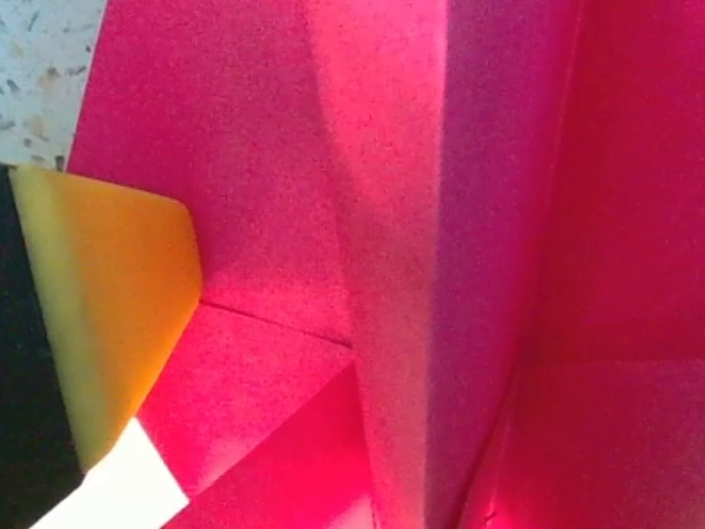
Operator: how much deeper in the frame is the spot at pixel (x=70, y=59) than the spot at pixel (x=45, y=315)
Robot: The spot at pixel (x=70, y=59) sits 4.4 cm further back.
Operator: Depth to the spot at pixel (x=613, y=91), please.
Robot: It's roughly 9.5 cm from the lens.
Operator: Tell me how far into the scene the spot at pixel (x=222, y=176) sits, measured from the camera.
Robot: It's 10.8 cm away.
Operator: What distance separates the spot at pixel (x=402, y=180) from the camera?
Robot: I'd say 8.6 cm.
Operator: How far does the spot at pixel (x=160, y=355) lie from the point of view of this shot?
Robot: Looks like 9.1 cm.
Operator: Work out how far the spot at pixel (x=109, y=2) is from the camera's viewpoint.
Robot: About 11.0 cm.
